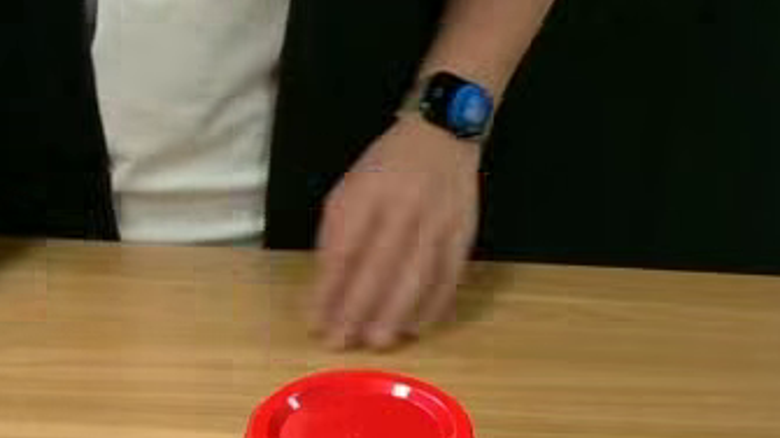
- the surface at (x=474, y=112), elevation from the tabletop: 4.5 in
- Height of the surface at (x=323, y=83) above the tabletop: 4.5 in
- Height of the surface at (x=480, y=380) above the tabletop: 0.0 in
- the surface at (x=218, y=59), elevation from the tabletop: 5.0 in
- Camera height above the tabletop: 10.1 in
